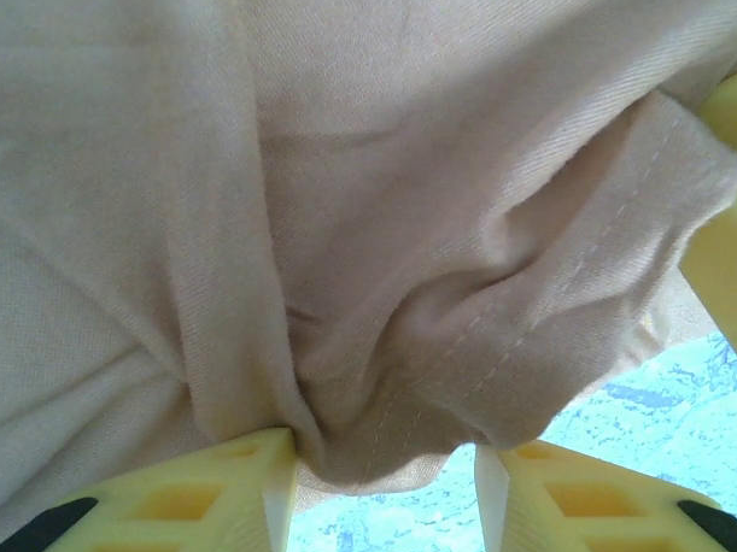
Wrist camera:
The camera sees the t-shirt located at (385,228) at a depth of 8 cm.
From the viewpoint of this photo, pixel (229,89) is 7 cm away.
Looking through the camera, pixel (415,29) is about 8 cm away.
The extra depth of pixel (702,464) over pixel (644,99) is 9 cm.
